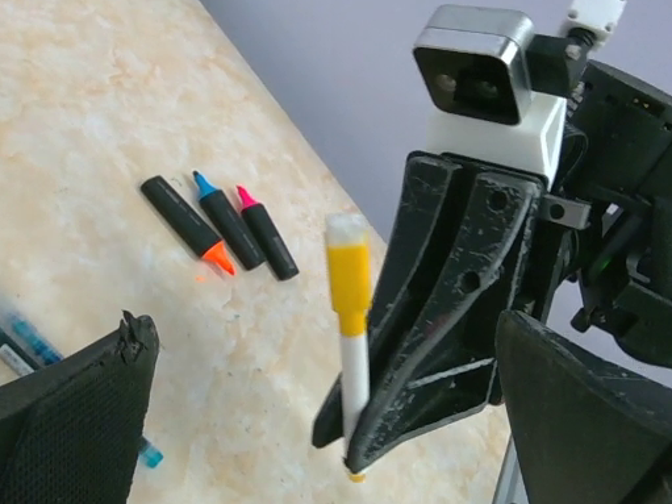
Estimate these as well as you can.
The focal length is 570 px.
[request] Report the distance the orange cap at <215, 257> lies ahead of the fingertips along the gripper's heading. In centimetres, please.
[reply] 21 cm
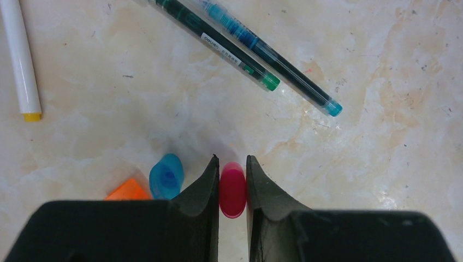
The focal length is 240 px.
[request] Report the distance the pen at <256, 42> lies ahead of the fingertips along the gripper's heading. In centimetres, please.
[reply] 6 cm
